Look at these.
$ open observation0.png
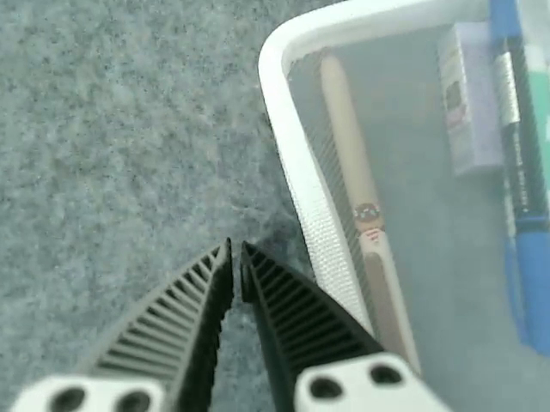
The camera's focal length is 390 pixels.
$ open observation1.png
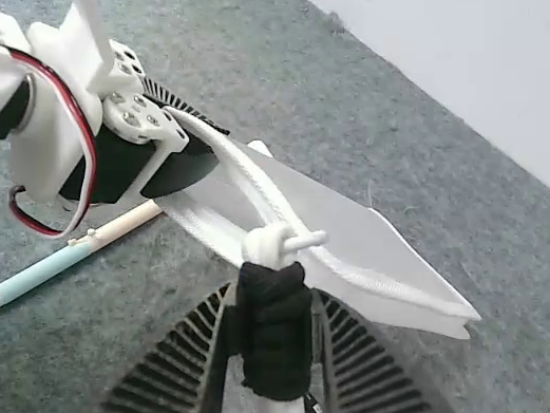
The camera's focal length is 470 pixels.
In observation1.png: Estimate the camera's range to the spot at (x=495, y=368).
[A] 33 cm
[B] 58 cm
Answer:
A
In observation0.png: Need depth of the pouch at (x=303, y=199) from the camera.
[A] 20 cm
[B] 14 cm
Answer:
B
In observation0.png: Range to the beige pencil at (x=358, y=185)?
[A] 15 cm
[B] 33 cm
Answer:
A
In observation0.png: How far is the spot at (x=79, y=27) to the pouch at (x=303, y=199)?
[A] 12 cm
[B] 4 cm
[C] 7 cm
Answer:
A
